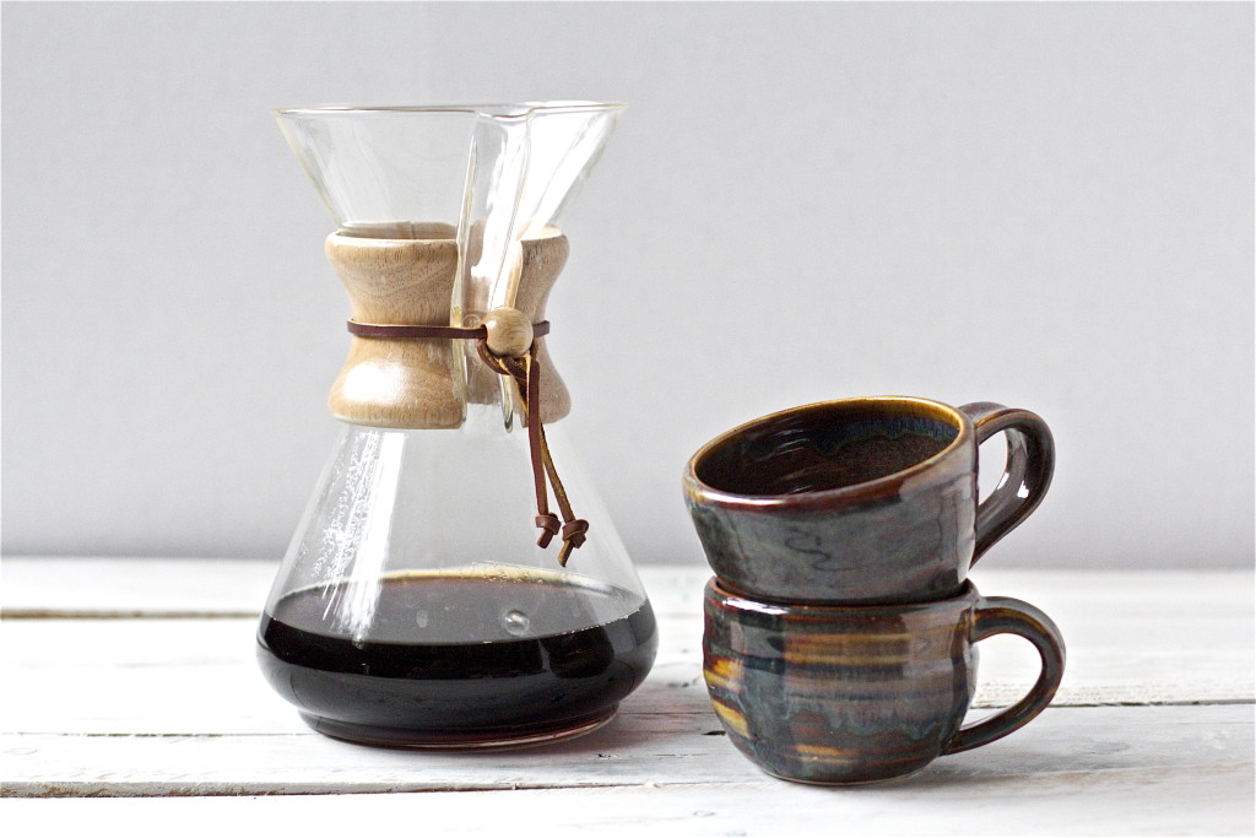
**Check whether the distance from the camera to the bottom mug at (864,680) is below 30 cm. Return a boolean.**
false

**What is the Euclidean distance between the bottom mug at (864,680) and the black coffee in carafe at (459,659), in centimetres?**
14.6 cm

**How distant is the glazed brown mug at (864,496) from the glass carafe at (450,449), in centimetres?**
17.6 cm

**The glazed brown mug at (864,496): more than 50 cm from the lens or not? Return a boolean.**
true

**Checking: how far is the black coffee in carafe at (459,659) from my camera right now, in centimetres?**
73.4 cm

**Less than 200 cm between the lens and the glass carafe at (450,449)? Return a boolean.**
true

**More than 44 cm between the camera and the point at (770,618)? Return a boolean.**
true

**Is the separation between the point at (436,531) and the camera under 120 cm? Return a boolean.**
true

